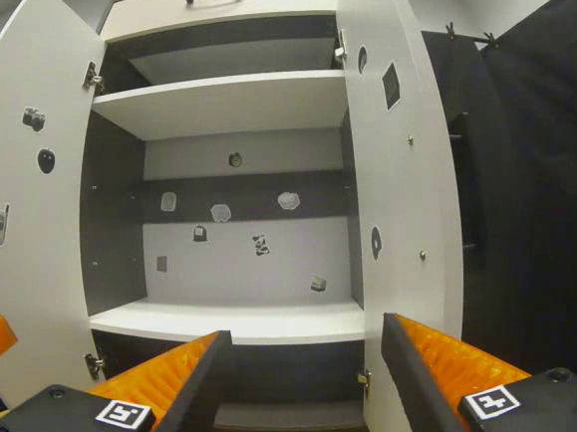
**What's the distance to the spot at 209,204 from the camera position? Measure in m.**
Approx. 0.785 m

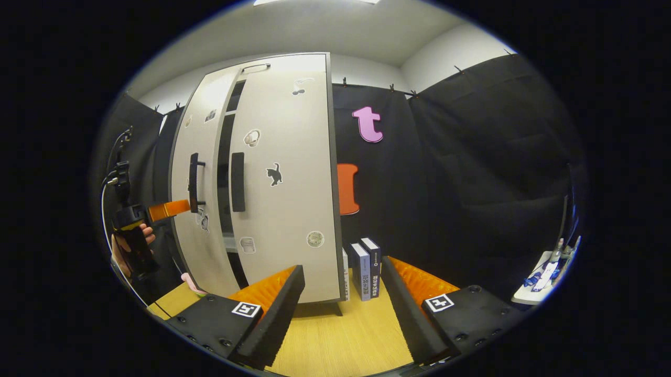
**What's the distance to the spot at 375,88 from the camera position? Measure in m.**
Approx. 1.100 m

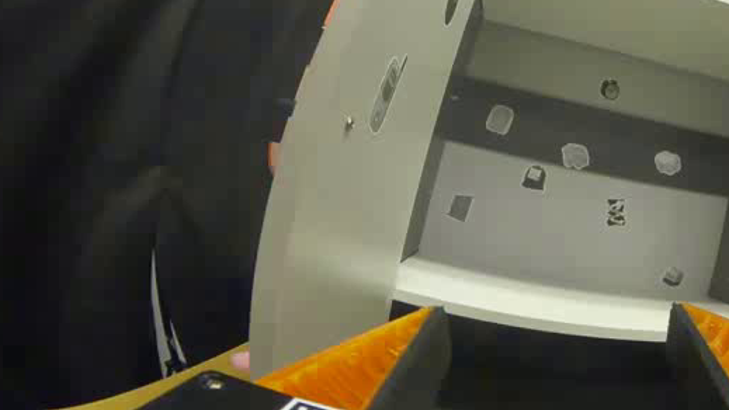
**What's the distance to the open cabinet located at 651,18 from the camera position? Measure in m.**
Approx. 0.461 m

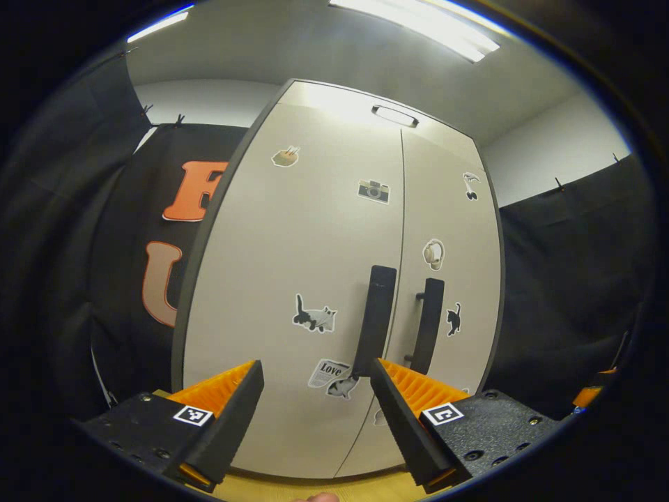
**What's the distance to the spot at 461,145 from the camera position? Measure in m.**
Approx. 0.443 m

